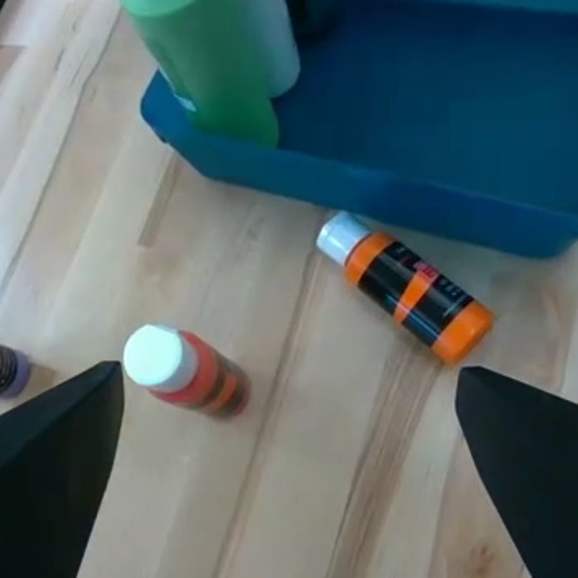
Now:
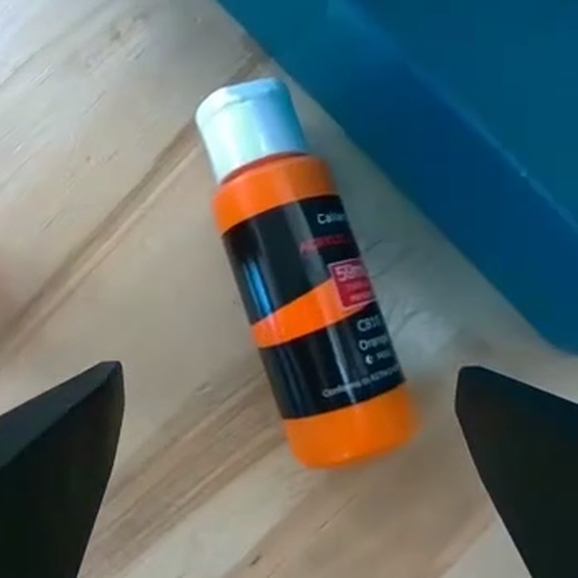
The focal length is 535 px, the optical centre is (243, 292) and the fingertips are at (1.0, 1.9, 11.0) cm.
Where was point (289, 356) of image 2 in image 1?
[416, 313]
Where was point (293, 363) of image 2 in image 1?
[420, 314]
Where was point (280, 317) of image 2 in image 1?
[403, 300]
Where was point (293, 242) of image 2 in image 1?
[390, 268]
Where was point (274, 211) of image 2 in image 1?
[374, 261]
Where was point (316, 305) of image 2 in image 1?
[416, 285]
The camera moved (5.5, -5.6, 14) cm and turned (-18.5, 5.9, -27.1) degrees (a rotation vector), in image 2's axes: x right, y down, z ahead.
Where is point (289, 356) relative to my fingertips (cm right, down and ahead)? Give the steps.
Same point in image 1: (416, 313)
Lens distortion: small
Corrected for the turn = (416, 313) rotated by (18.5, -5.9, 27.1) degrees = (373, 209)
Shift in y = 209 - 356 = -147 px
Pixels from centre = 209 - 292 = -83 px
Depth = (focal length * move down - pixels from centre * move ahead) / shift = (535 * (-5.6) - (-83) * 14) / (-147) = (-2996 - (-1162)) / (-147) = -1834 / (-147) = 12.5 cm
Right of the camera = (x - centre x) * depth / focal length = (289 - 243) * 12.5 / 535 = 1.1 cm
Down from the camera = (y - centre y) * depth / focal length = (356 - 292) * 12.5 / 535 = 1.5 cm
Offset = (right, down, depth) - fingertips = (1.1, 1.5, 12.5) - (1.0, 1.9, 11.0) = (0.1, -0.4, 1.5) cm
Between the fingers? no
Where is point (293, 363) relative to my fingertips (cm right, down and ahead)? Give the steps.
Same point in image 1: (420, 314)
Lens distortion: small
Corrected for the turn = (420, 314) rotated by (18.5, -5.9, 27.1) degrees = (376, 212)
Shift in y = 212 - 363 = -151 px
Pixels from centre = 212 - 292 = -80 px
Depth = (focal length * move down - pixels from centre * move ahead) / shift = (535 * (-5.6) - (-80) * 14) / (-151) = (-2996 - (-1120)) / (-151) = -1876 / (-151) = 12.4 cm
Right of the camera = (x - centre x) * depth / focal length = (293 - 243) * 12.4 / 535 = 1.2 cm
Down from the camera = (y - centre y) * depth / focal length = (363 - 292) * 12.4 / 535 = 1.6 cm
Offset = (right, down, depth) - fingertips = (1.2, 1.6, 12.4) - (1.0, 1.9, 11.0) = (0.2, -0.3, 1.4) cm
Between the fingers? no
